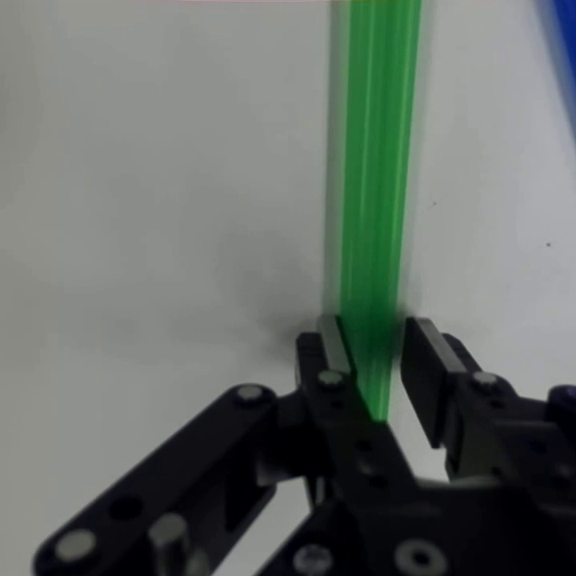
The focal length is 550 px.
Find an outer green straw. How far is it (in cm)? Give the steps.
Position in the image: (380, 153)
Edge pixels: (342, 205), (404, 210)
Size in pixels = sqrt((404 - 342)**2 + (210 - 205)**2) = 62 px
Actual size ~ 1.7 cm
Distance = focal length * actual size / size in pixels = 550 * 1.7 / 62 = 15.1 cm
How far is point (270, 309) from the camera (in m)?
0.162
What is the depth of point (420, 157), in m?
0.148
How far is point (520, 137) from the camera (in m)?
0.148
